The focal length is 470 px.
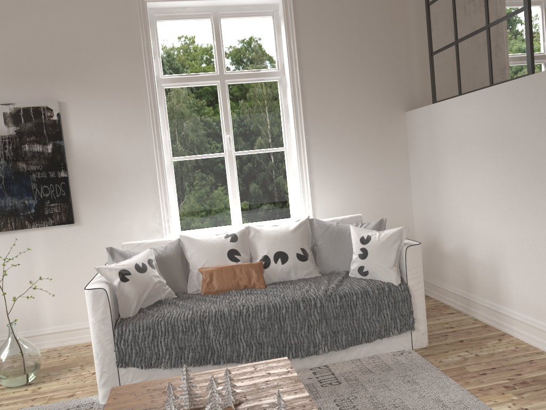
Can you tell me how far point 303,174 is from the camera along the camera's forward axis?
3880mm

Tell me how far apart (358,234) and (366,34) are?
1834 mm

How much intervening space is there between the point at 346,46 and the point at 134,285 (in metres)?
2.53

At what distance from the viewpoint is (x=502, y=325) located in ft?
9.86

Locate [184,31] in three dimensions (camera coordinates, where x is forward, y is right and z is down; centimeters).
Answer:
(382, -71, -140)

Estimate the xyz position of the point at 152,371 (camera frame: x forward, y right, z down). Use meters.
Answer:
(2.58, -0.66, 0.91)

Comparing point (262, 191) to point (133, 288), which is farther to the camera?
point (262, 191)

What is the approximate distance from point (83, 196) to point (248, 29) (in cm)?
188

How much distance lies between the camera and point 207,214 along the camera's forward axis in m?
3.93

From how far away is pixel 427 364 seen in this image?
2.63 metres

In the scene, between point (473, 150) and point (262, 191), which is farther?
point (262, 191)

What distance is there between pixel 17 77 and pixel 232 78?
1.59 metres

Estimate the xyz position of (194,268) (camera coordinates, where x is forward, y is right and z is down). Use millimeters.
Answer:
(3020, -502, 404)

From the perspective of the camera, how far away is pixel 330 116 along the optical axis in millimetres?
3872

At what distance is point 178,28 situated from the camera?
381 centimetres

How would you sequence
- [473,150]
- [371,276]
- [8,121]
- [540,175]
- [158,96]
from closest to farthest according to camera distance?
[540,175]
[371,276]
[473,150]
[8,121]
[158,96]

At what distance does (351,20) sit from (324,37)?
269 millimetres

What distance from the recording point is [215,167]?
3926 mm

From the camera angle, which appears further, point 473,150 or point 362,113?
point 362,113

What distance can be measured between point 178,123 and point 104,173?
712 millimetres

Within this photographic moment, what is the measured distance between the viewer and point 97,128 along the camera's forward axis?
139 inches

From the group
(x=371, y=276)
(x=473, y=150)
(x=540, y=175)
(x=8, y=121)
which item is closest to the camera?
(x=540, y=175)

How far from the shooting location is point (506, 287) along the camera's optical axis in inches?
116
